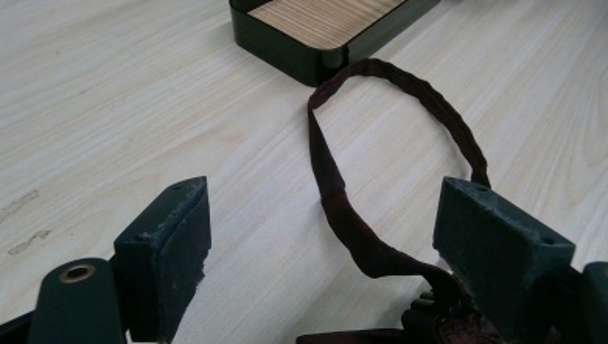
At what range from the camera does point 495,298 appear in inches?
2.96

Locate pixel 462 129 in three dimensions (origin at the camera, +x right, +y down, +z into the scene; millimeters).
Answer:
(98, -26, 213)

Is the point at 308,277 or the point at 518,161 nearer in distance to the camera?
the point at 308,277

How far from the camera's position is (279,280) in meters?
0.155

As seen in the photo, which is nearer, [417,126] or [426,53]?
[417,126]

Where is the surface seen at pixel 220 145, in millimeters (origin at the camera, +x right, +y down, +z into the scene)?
(-50, -16, 200)

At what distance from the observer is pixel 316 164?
0.639 feet

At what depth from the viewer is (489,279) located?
7.7 cm

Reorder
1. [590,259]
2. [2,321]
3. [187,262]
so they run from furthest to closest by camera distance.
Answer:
[590,259]
[2,321]
[187,262]

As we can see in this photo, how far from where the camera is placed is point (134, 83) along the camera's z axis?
22.7 centimetres

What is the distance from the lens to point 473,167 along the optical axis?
0.201m

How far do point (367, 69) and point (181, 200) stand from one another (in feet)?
0.642

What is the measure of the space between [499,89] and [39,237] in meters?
0.302

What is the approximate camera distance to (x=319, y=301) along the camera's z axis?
0.151 meters

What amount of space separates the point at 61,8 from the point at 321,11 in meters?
0.215

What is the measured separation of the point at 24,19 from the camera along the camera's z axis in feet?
0.855

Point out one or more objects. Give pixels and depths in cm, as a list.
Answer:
- strap (338, 184): 18.2 cm

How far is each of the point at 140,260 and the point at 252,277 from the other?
0.095 m
